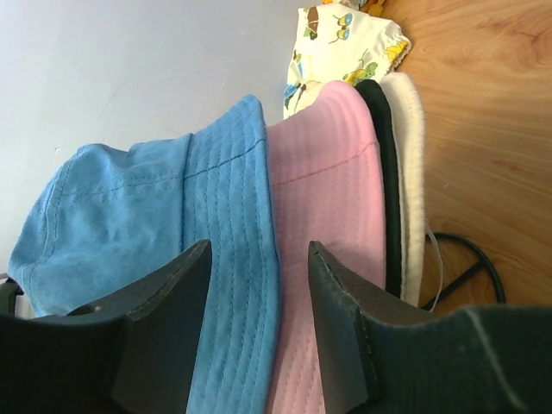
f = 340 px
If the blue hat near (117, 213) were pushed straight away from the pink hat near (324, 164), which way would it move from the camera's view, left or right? left
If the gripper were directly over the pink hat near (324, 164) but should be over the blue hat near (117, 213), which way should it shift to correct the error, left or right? left
